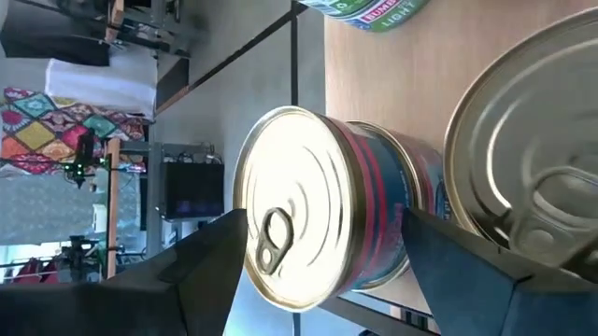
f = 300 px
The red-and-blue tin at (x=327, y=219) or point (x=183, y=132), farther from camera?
Point (x=183, y=132) is the farther one.
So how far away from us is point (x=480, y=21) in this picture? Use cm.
Roughly 14.7 cm.
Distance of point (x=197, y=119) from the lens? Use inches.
Close to 128.3 in.
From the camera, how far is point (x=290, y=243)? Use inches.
Looks like 4.7 in.
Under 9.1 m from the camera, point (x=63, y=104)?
Yes
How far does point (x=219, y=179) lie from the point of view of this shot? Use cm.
It's about 269.2 cm away.
